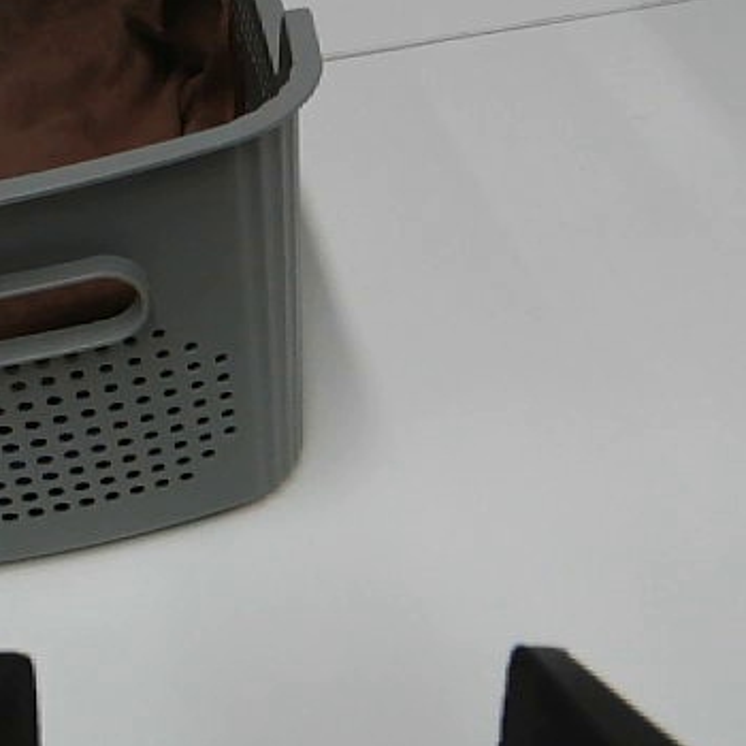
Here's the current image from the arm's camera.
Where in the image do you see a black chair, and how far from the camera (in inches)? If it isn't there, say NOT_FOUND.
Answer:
NOT_FOUND
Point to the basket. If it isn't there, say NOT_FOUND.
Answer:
(79, 410)
